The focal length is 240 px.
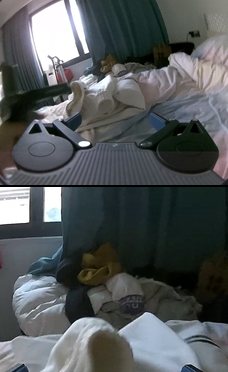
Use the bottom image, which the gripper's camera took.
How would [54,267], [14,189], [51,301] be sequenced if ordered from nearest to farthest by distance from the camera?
[51,301] → [54,267] → [14,189]

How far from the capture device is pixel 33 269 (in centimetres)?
132.5

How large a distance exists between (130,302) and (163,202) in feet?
2.901

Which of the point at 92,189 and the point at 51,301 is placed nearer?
the point at 51,301

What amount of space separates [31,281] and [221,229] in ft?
5.043

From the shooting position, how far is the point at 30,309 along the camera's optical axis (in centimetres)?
99.4

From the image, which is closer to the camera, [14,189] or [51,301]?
[51,301]

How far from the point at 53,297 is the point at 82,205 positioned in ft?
2.063

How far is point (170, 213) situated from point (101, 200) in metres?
0.523

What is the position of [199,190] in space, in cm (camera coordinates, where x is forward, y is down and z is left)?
(168.8, -71.5, -66.8)

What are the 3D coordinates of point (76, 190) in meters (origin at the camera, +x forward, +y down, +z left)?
(1.354, -0.545, 0.220)

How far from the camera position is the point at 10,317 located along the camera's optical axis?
1408 millimetres

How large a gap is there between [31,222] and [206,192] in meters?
1.353

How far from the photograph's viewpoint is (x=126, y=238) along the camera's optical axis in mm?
1583

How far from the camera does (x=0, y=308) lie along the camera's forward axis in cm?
138.1

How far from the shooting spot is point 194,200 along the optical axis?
5.554 ft

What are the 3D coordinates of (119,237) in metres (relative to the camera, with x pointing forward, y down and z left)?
(1.574, -0.282, -0.038)

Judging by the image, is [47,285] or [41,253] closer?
[47,285]

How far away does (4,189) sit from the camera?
151.8cm

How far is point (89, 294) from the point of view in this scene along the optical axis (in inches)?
42.69

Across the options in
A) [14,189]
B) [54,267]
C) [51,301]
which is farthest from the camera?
[14,189]

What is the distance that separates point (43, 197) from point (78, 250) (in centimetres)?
59.1

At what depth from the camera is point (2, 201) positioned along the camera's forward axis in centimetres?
152.9
